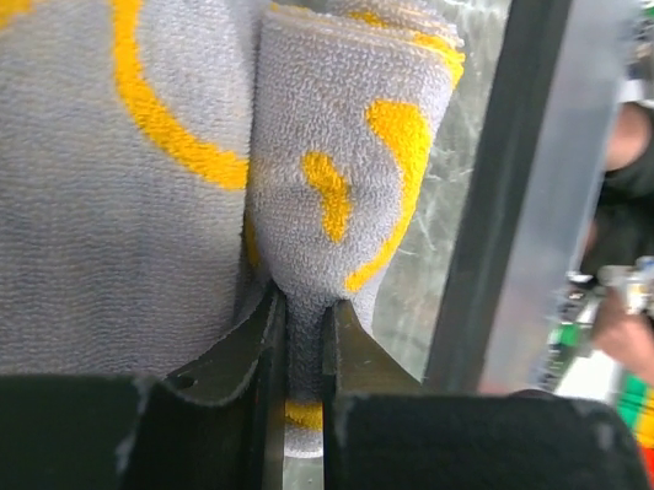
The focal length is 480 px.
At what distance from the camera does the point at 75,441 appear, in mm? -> Approximately 31 mm.
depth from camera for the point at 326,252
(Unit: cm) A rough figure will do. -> Approximately 13 cm.
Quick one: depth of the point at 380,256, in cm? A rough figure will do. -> Approximately 13 cm.
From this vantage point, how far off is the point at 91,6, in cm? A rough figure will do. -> Approximately 9 cm.
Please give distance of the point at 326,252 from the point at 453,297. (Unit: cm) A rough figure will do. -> Approximately 22 cm.
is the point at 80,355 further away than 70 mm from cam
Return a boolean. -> True
